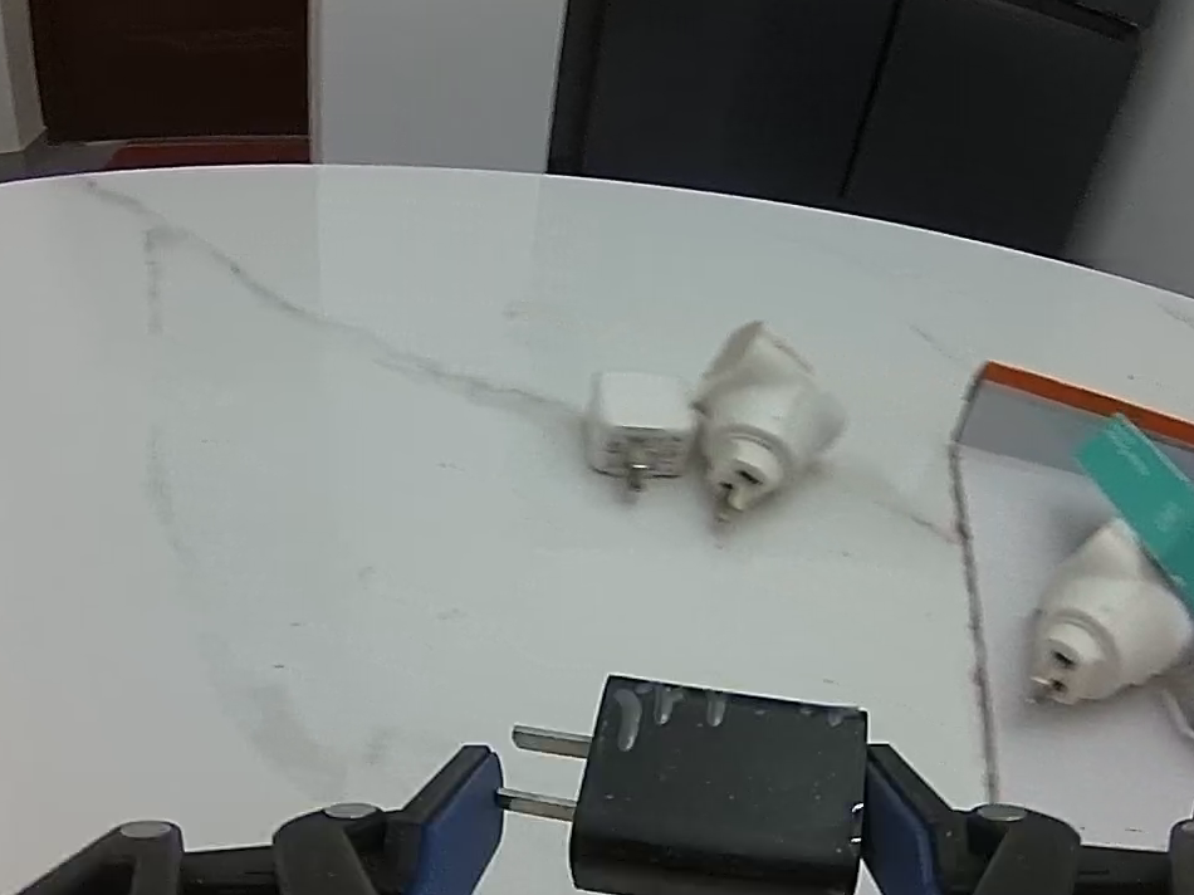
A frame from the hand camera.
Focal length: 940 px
> If the picture loses rows of pixels from its top, does the rounded white adapter outlast the black charger?
no
> Rebuilding this photo as paper cutout layers, should the black charger be placed in front of the rounded white adapter?
yes
> Would the rounded white adapter need a longer hook than the black charger to pull it in to the camera?
yes
